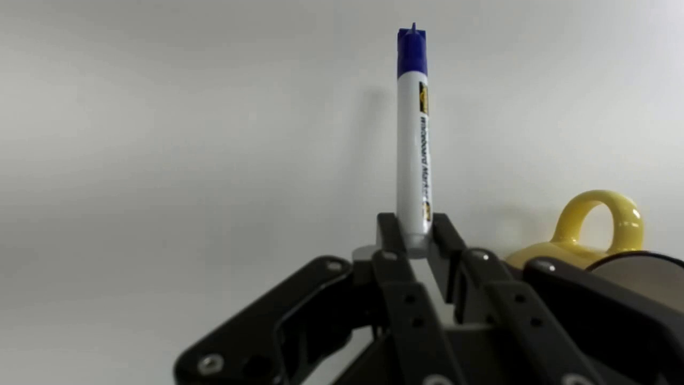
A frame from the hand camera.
Q1. How much distance lies between the cup at (623, 235) and the spot at pixel (387, 248), point to point?
1) 0.060 meters
2) 0.102 meters
3) 0.173 meters
A1. 3

Q2. Distance between the spot at pixel (295, 203) and the spot at pixel (255, 122) please
1) 0.063 meters
2) 0.122 meters
3) 0.454 meters
4) 0.235 meters
A2. 1

Q3. Kindly provide the distance between the spot at pixel (356, 99) and the spot at pixel (303, 248).
1) 0.111 meters
2) 0.073 meters
A3. 1

Q4. Say the depth of the spot at pixel (255, 122).
1) 0.410 meters
2) 0.925 meters
3) 0.616 meters
4) 0.273 meters
A4. 4

Q5. Tell me how far into the scene the cup at (623, 235) sits, measured from the camera.
1) 0.132 meters
2) 0.227 meters
A5. 2

Q6. Please tell me whether the spot at pixel (387, 248) or the spot at pixel (295, 203) is farther from the camera.
1) the spot at pixel (387, 248)
2) the spot at pixel (295, 203)
A6. 2

Q7. Which of the spot at pixel (189, 97) or the spot at pixel (661, 316) is the shorter distance from the camera?
1) the spot at pixel (661, 316)
2) the spot at pixel (189, 97)
A7. 1

Q8. does the spot at pixel (356, 99) sit further than 0.7 meters away from the lens
1) Yes
2) No
A8. 2

